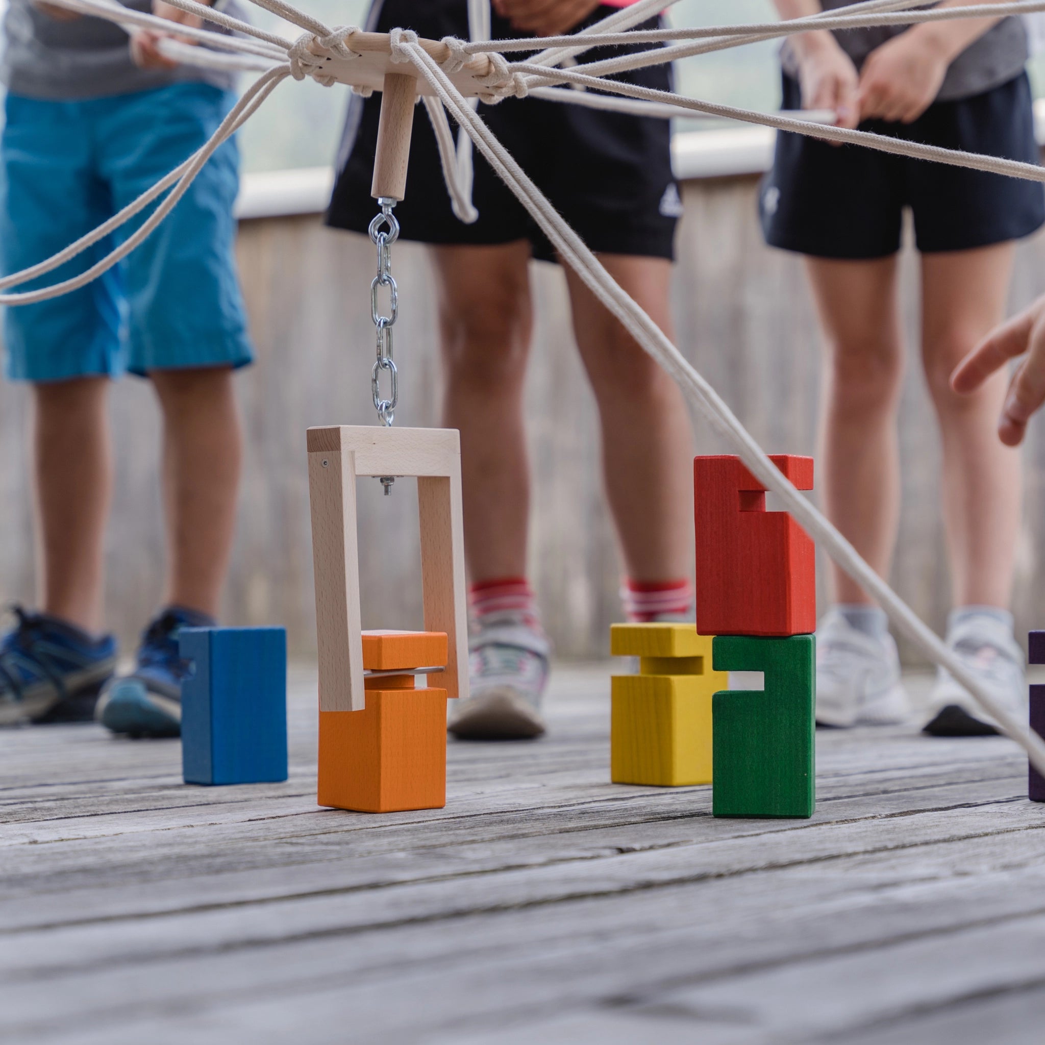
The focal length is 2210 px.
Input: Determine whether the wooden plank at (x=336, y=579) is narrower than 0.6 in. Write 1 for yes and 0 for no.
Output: 0
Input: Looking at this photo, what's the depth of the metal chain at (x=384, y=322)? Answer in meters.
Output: Roughly 1.511 m
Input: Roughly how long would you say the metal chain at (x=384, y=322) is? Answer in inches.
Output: Roughly 8.1 in
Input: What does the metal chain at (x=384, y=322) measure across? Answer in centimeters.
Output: Roughly 1.7 cm
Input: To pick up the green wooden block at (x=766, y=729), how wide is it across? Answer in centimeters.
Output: Roughly 6.8 cm
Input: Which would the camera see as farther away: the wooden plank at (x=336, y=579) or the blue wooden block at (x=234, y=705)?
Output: The blue wooden block
